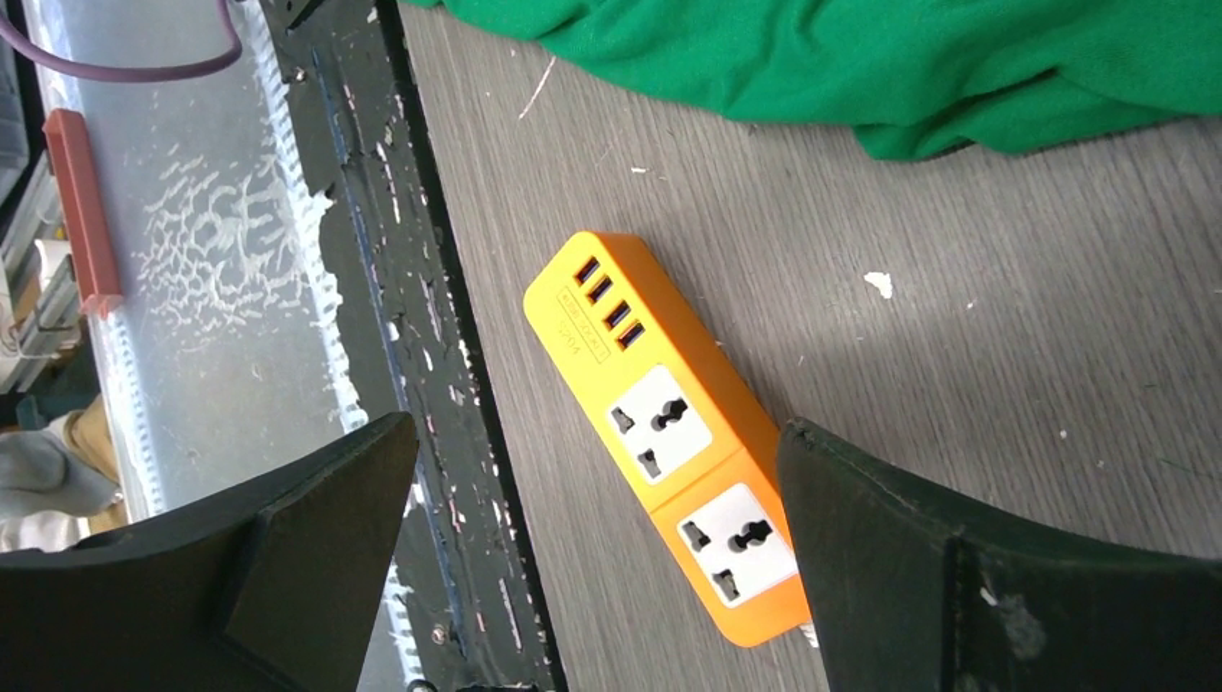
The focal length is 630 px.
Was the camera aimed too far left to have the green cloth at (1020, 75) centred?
Yes.

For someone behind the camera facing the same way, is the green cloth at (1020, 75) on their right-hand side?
Yes.

